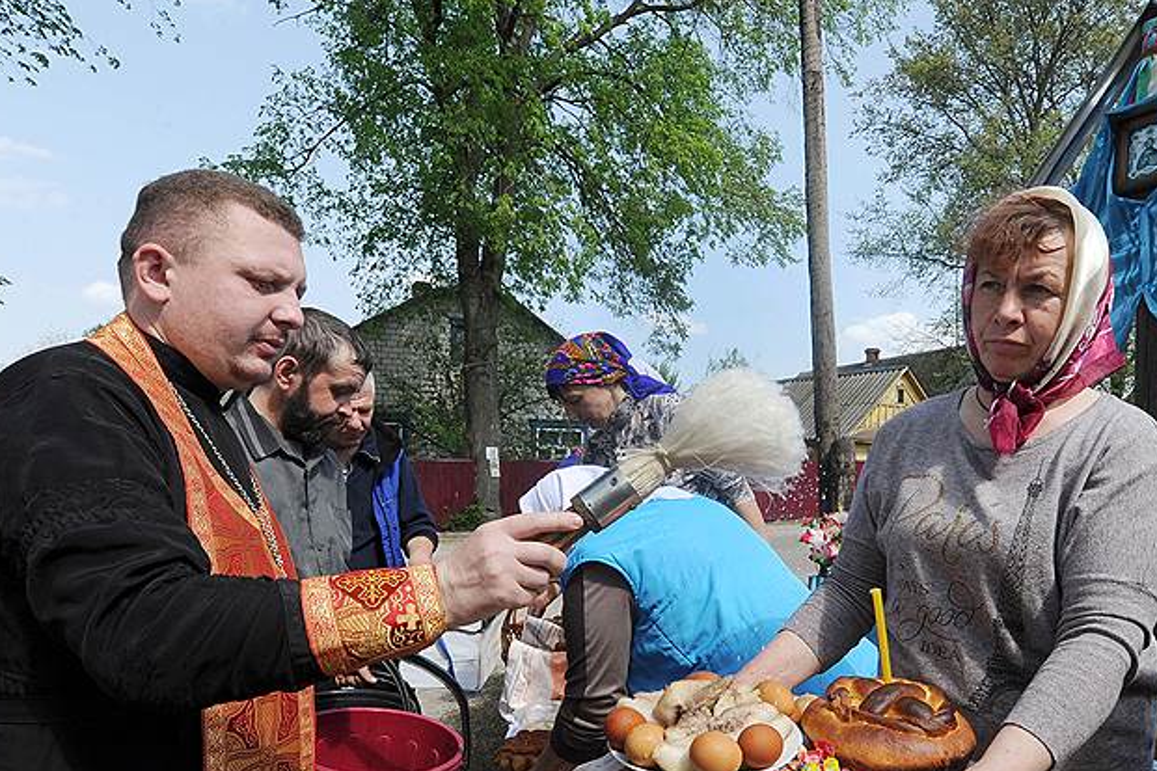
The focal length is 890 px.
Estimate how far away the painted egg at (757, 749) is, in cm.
144.0
